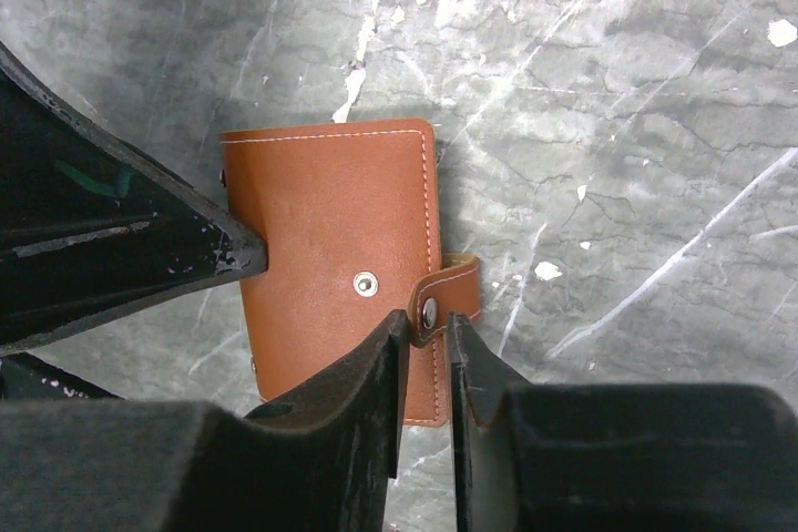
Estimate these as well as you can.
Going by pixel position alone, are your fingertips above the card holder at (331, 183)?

No.

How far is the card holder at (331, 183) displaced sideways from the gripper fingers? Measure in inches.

1.2 inches to the left.

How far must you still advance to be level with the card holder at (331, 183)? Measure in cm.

3.8 centimetres.

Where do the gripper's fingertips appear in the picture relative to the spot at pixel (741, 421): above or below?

Above.

